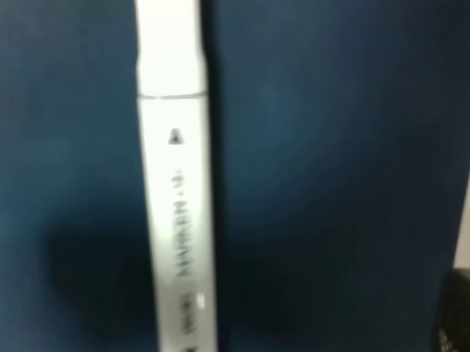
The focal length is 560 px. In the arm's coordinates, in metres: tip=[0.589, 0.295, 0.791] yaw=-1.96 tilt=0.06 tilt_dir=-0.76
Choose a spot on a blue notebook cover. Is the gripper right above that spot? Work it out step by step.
Blue notebook cover: pixel (339, 54)
Spot straight below the gripper: (189, 269)
Gap right in the image ≈ 0.037 m
Gap up in the image ≈ 0.053 m
Image right, in the arm's axes = (cos(yaw), sin(yaw)) = (cos(-1.96), sin(-1.96)) = (-0.379, -0.925)
Image up, in the arm's axes = (-sin(yaw), cos(yaw)) = (0.925, -0.379)
Move = gap right * image right + gap up * image up = 0.037 * (-0.379, -0.925) + 0.053 * (0.925, -0.379) = (0.035, -0.054) m
New position = tip + move = (0.589, 0.295) + (0.035, -0.054) = (0.624, 0.241) m
Length of the move = sqrt(0.035^2 + (-0.054)^2) = 0.064 m
Lined up (within 0.02 m)? 0.064 >= 0.02, so no
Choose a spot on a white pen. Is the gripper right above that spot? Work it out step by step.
White pen: pixel (170, 63)
Spot straight below the gripper: (189, 269)
Gap right in the image ≈ -0.005 m
Gap up in the image ≈ 0.052 m
Image right, in the arm's axes = (cos(yaw), sin(yaw)) = (cos(-1.96), sin(-1.96)) = (-0.379, -0.925)
Image up, in the arm's axes = (-sin(yaw), cos(yaw)) = (0.925, -0.379)
Move = gap right * image right + gap up * image up = -0.005 * (-0.379, -0.925) + 0.052 * (0.925, -0.379) = (0.050, -0.015) m
New position = tip + move = (0.589, 0.295) + (0.050, -0.015) = (0.639, 0.280) m
Length of the move = sqrt(0.050^2 + (-0.015)^2) = 0.052 m
Lined up (within 0.02 m)? 0.052 >= 0.02, so no
